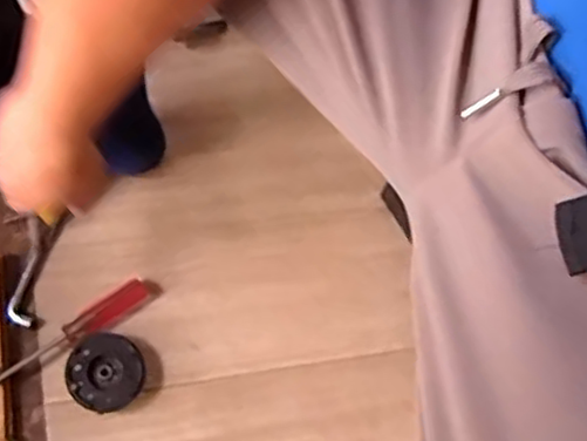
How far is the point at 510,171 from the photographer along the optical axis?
34.9cm

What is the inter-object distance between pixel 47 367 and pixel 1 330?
5.4cm

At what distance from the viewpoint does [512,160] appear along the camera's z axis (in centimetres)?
34.8

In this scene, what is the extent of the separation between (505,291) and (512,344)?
24mm

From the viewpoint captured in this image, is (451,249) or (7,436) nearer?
(451,249)

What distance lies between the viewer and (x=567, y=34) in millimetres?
341

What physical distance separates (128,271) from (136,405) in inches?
5.03

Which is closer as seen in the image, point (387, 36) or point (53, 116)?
point (387, 36)

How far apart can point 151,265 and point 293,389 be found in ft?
0.584

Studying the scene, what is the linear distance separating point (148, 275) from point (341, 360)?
0.652 ft

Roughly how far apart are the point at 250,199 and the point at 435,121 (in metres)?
0.401

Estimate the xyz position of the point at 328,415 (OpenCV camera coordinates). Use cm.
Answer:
(3.0, 17.7, 69.4)

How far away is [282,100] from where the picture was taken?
800 mm

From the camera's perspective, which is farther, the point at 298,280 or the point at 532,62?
the point at 298,280

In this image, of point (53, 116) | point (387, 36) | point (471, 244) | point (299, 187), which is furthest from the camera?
point (299, 187)

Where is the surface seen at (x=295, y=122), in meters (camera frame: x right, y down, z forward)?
(0.001, -0.101, 0.797)

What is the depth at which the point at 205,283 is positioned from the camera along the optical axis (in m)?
0.725

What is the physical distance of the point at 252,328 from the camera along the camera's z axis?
2.331ft

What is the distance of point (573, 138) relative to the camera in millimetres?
336

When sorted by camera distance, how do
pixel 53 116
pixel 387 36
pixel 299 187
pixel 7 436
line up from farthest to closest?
pixel 299 187 → pixel 7 436 → pixel 53 116 → pixel 387 36

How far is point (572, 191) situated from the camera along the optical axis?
330 mm

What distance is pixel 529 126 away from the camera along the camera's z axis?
34.2 cm

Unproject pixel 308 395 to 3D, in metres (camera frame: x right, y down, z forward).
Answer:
(0.013, 0.160, 0.698)
